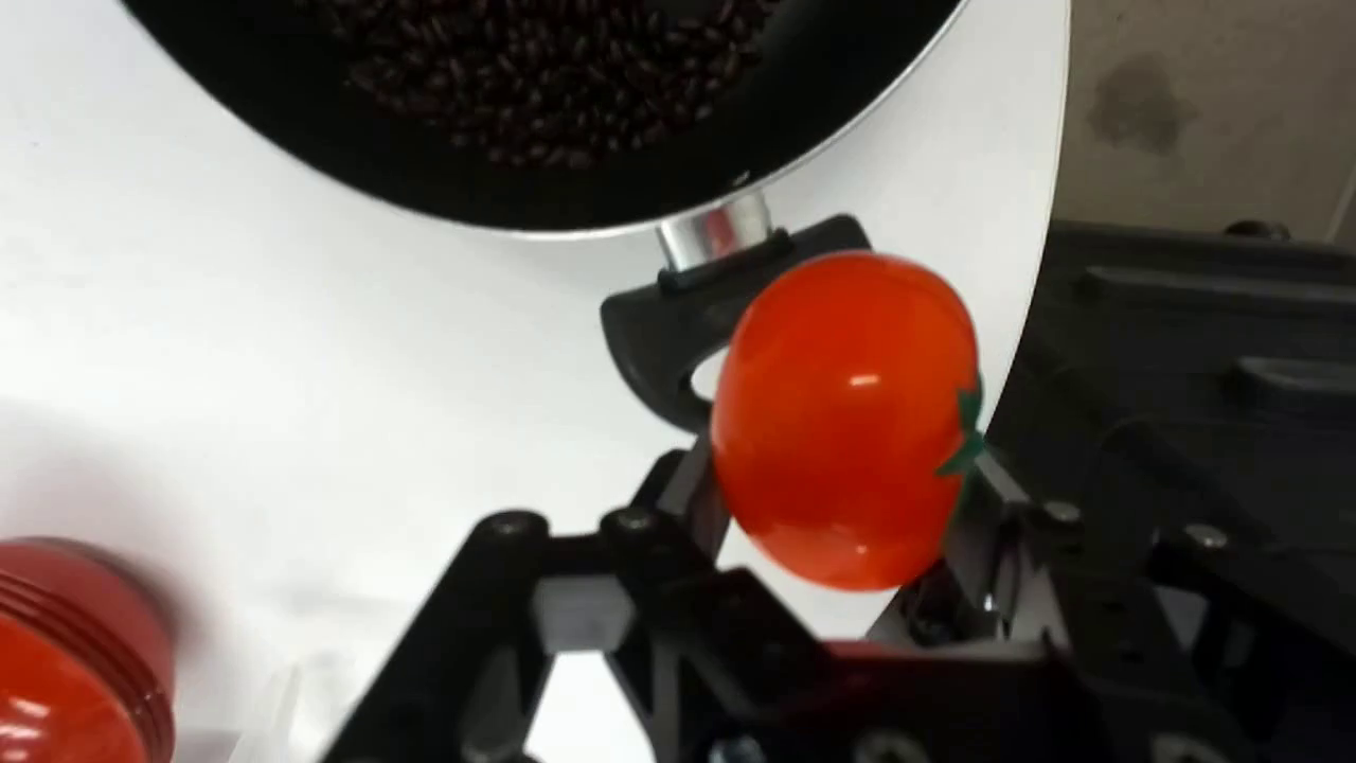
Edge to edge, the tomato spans 45 mm.
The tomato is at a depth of 134 mm.
